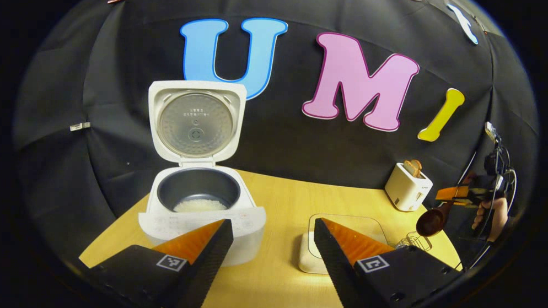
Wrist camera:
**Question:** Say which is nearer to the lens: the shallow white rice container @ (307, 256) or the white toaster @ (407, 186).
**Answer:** Should be the shallow white rice container.

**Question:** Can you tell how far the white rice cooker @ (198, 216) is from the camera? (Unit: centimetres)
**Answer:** Roughly 25.6 cm from the viewpoint.

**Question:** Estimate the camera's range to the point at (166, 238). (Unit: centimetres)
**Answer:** Roughly 19.7 cm from the viewpoint.

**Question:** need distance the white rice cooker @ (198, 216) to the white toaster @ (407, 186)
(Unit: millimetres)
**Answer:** That's roughly 719 mm.

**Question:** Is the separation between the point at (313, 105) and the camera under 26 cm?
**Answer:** No.

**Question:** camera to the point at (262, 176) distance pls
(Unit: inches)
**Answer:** Maybe 29.7 in.

